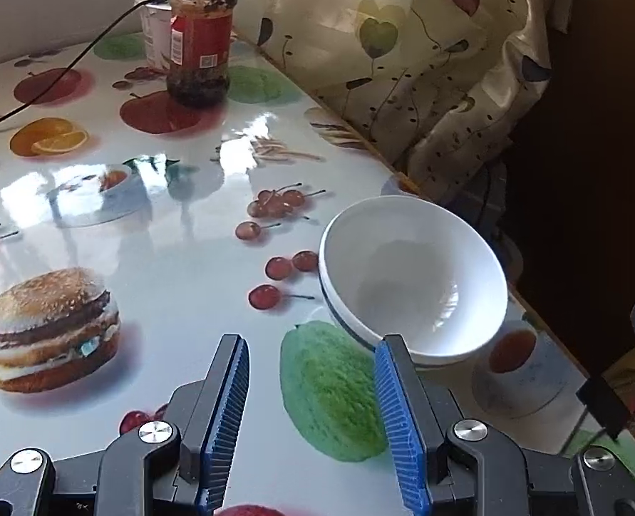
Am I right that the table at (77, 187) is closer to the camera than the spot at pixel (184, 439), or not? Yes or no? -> no
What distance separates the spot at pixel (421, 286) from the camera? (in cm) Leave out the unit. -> 27.3
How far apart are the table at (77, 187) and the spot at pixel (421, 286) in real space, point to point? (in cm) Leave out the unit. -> 26.9
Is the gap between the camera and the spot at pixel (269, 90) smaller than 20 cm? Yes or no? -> no
